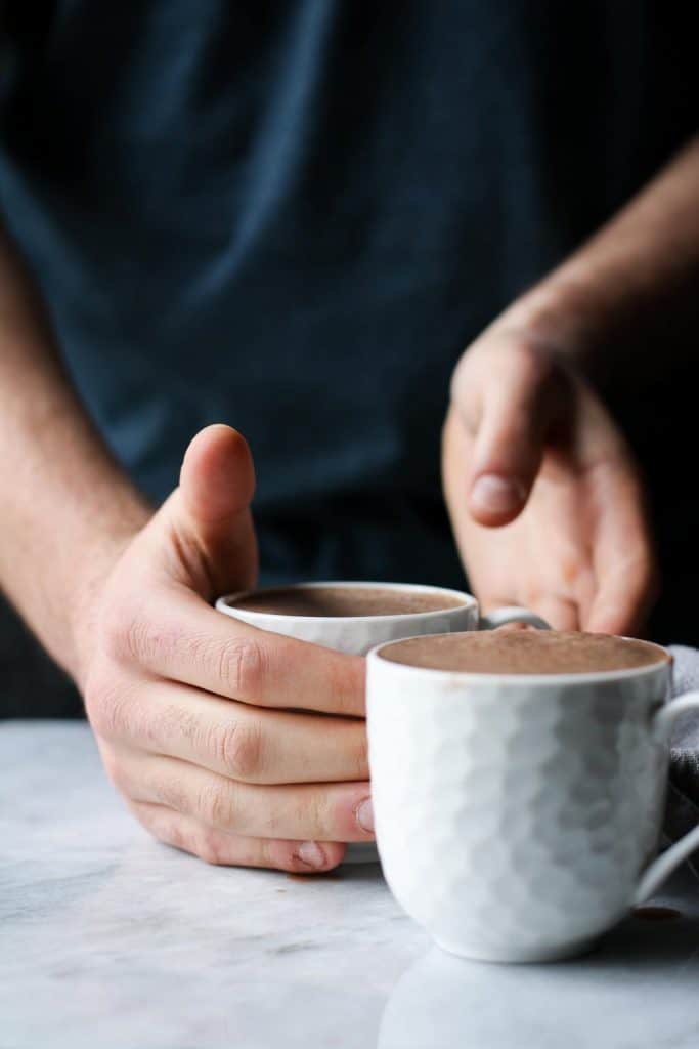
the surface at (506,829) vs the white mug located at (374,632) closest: the surface at (506,829)
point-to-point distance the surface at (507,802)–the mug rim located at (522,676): 1.5 inches
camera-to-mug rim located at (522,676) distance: 21.4 inches
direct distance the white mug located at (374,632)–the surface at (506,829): 4.3 inches
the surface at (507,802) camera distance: 21.5 inches
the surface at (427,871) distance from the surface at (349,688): 3.2 inches
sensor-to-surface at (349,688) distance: 24.4 inches
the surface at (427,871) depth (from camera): 22.1 inches
